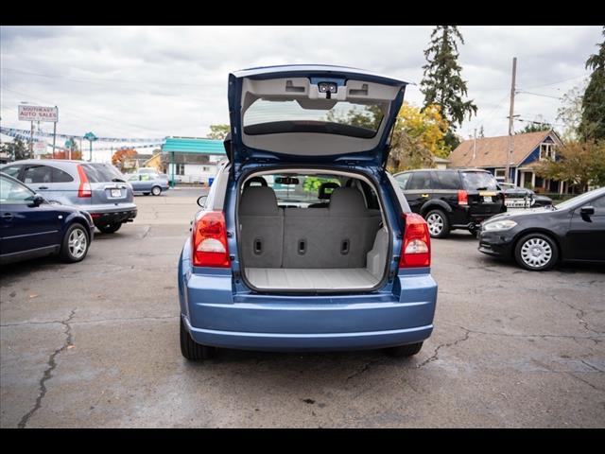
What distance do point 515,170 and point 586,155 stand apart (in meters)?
17.1

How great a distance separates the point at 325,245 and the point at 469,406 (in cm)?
182

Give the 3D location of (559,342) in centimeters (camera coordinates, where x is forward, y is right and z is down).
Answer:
(418, 237, 107)

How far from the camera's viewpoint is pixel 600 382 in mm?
3342

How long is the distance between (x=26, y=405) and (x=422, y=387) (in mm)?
2632

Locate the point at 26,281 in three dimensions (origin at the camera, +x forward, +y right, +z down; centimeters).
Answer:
(614, -375, 74)

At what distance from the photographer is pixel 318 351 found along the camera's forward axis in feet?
9.68

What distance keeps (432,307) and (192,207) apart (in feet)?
59.5

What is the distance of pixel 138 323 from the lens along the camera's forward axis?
176 inches

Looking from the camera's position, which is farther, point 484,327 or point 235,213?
point 484,327

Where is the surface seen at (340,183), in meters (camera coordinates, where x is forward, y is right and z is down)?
(5.48, 0.46, -0.53)

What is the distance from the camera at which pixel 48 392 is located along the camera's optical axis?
3.04m

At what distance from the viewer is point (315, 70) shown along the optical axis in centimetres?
289

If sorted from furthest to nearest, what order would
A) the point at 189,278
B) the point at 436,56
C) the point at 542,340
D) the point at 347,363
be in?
the point at 436,56, the point at 542,340, the point at 347,363, the point at 189,278

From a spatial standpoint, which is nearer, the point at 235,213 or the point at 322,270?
the point at 235,213

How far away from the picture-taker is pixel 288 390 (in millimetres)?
3152

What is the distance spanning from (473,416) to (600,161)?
3152 centimetres

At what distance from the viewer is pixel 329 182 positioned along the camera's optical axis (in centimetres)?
570

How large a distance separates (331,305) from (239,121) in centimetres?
149

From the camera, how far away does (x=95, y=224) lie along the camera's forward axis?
32.1 feet

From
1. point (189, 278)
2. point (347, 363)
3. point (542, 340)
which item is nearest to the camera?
point (189, 278)

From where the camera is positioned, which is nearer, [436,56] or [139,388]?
[139,388]

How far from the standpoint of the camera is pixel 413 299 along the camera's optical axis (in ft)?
10.2
